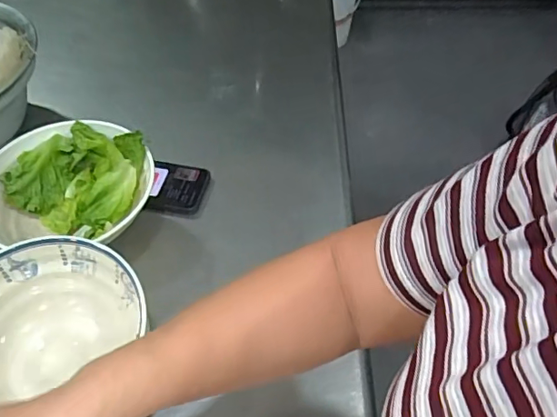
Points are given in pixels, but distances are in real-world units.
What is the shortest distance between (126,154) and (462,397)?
1.712 feet

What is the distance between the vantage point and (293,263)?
0.362 metres

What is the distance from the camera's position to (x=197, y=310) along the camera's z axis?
0.337m

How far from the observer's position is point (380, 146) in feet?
6.322

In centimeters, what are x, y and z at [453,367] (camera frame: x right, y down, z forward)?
(7.8, 7.2, 24.0)

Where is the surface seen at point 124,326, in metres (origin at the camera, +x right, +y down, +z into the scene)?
(-0.158, 0.122, 0.507)

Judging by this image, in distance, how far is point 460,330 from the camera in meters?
0.249

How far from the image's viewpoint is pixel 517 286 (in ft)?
0.775

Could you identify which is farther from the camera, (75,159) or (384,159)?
(384,159)

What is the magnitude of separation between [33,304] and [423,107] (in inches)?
70.59

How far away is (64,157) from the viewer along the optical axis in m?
0.645

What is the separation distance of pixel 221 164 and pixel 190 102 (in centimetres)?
16.6

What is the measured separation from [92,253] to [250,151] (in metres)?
0.322

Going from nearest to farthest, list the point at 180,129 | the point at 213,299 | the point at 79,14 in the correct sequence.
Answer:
1. the point at 213,299
2. the point at 180,129
3. the point at 79,14

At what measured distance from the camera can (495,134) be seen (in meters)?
1.956

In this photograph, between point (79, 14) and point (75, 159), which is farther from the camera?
point (79, 14)

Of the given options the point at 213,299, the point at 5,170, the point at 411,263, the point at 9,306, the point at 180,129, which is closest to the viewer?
the point at 411,263

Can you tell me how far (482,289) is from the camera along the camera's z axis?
9.69 inches

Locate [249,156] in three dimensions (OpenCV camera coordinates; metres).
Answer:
(-0.044, -0.074, 0.749)

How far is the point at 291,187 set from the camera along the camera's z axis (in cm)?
73.5

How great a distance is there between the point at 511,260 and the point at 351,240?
0.139 m

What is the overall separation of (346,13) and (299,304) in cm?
187.4

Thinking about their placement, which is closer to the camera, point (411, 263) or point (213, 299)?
point (411, 263)
